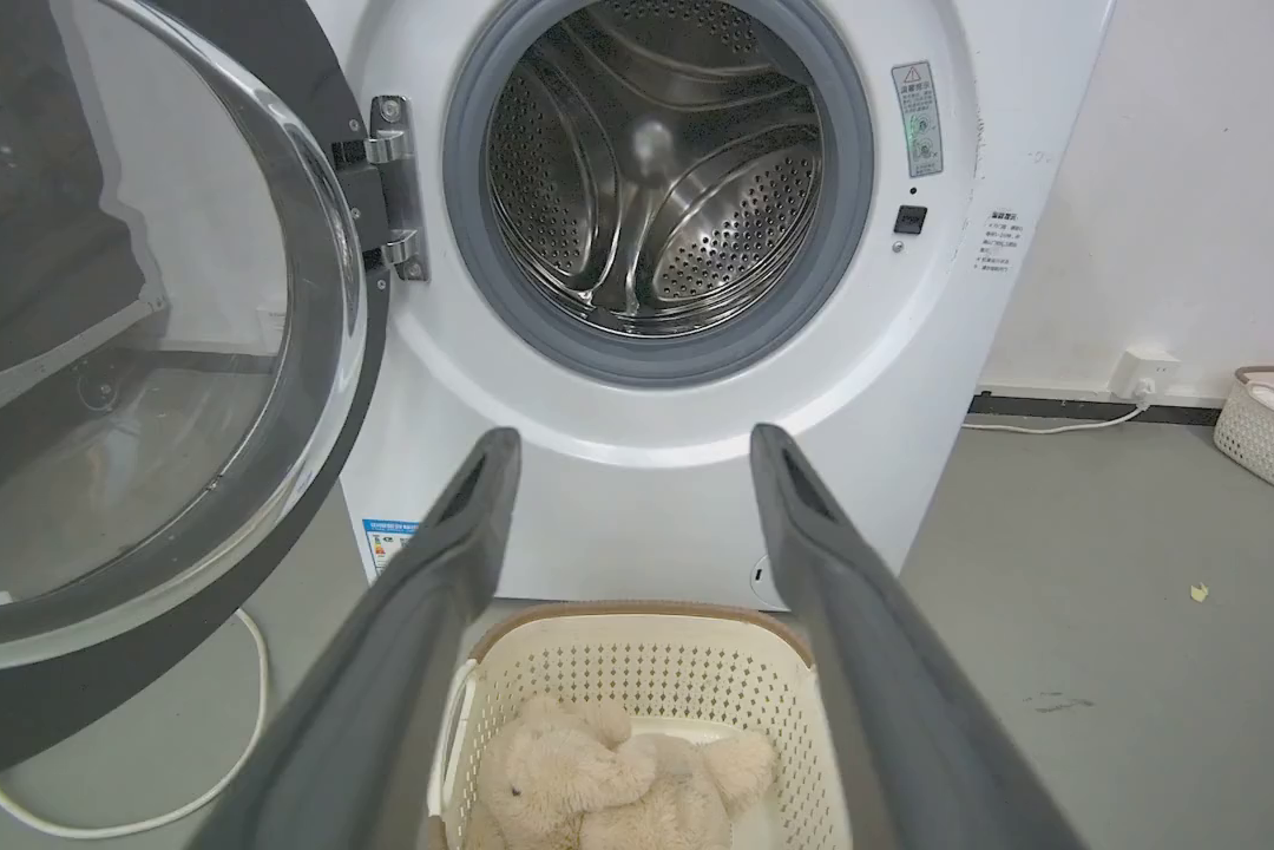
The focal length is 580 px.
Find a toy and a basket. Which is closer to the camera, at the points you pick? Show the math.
Toy: at (584, 789), depth ≈ 40.9 cm
Basket: at (704, 668), depth ≈ 54.2 cm
Compare the depths: 40.9 < 54.2
Closer: toy
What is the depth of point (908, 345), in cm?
49.0
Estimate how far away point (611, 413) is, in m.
0.550
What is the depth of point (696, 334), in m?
0.535
